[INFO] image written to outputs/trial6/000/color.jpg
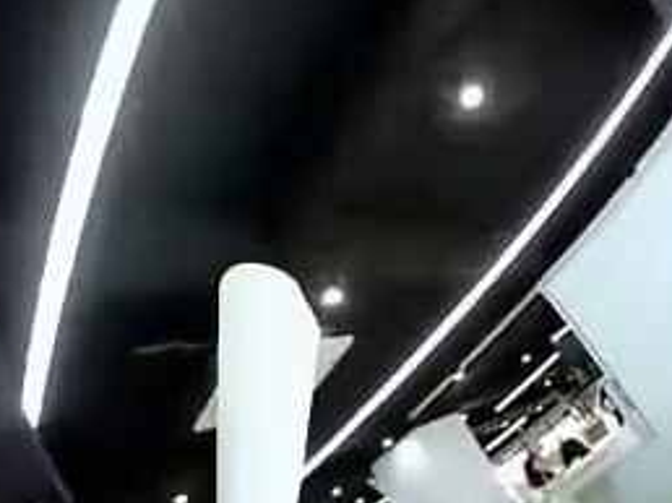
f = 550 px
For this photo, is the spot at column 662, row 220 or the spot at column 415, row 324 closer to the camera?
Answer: spot at column 662, row 220
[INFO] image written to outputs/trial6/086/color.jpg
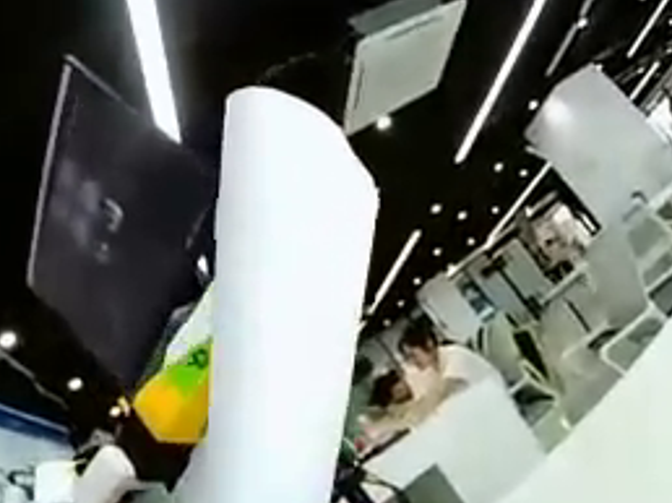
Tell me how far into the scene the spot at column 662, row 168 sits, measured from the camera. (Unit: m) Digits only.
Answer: 5.47
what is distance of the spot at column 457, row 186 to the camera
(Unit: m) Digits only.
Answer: 5.45
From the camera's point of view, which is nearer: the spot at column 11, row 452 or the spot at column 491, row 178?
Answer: spot at column 11, row 452
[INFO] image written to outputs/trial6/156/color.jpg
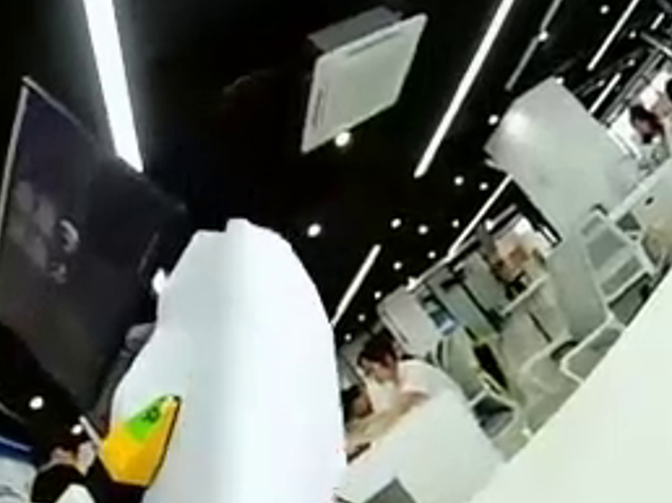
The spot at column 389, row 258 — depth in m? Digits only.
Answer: 5.61
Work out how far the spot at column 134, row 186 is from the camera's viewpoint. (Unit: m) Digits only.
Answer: 0.73
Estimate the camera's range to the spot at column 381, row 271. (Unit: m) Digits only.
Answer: 5.65
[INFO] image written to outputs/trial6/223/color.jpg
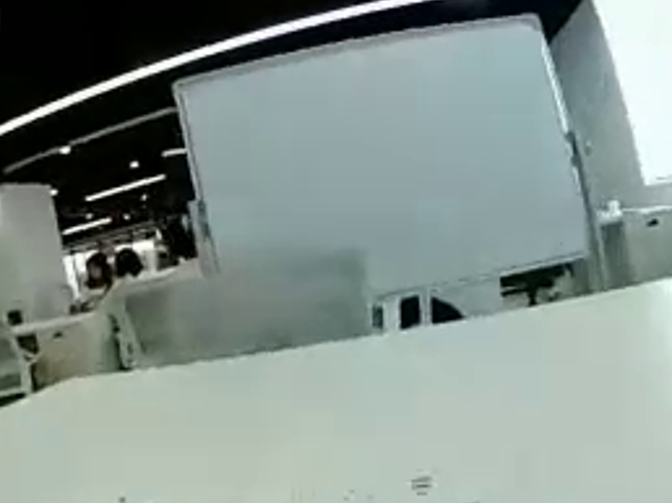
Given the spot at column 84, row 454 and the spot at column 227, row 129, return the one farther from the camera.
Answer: spot at column 227, row 129
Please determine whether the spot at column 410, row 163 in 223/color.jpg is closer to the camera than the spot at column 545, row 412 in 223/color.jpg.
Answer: No.
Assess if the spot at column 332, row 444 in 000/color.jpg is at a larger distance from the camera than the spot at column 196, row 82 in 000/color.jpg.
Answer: Yes.
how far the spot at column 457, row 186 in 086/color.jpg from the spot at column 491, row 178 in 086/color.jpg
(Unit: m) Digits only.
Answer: 0.37
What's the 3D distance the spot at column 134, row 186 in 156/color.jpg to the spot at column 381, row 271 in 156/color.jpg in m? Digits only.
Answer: 4.99
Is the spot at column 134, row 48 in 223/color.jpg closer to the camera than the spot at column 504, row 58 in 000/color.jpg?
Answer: No.
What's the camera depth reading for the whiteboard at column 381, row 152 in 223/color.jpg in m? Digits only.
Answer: 1.22
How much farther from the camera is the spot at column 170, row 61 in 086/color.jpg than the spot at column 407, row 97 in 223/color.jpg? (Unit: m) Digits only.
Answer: 0.97
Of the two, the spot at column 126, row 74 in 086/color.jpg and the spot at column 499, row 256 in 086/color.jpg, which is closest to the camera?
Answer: spot at column 126, row 74 in 086/color.jpg
